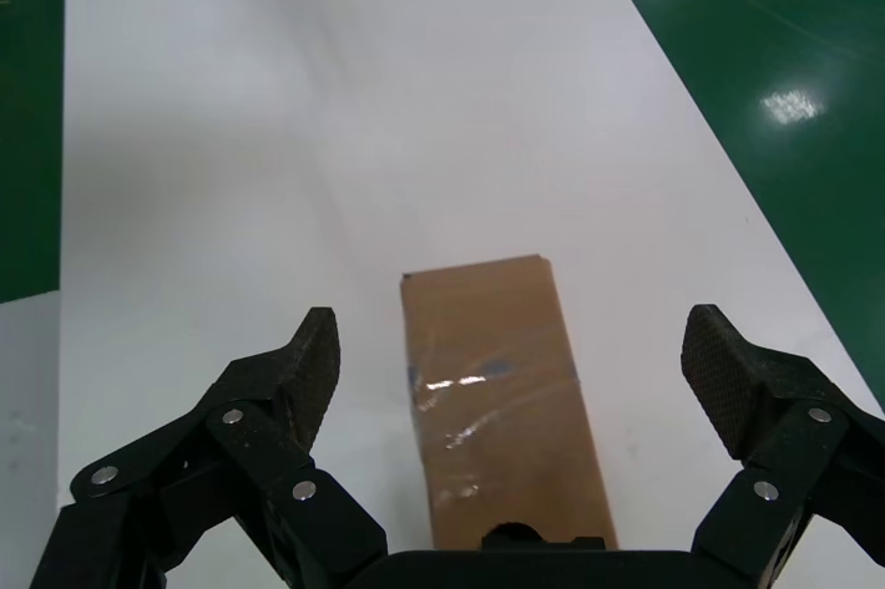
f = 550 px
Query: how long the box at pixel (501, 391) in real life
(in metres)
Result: 0.081
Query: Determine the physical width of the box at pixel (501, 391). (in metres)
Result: 0.051
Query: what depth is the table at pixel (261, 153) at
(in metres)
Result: 0.503
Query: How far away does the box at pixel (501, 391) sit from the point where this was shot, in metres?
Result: 0.166
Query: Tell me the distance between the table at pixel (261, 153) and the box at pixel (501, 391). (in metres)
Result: 0.428
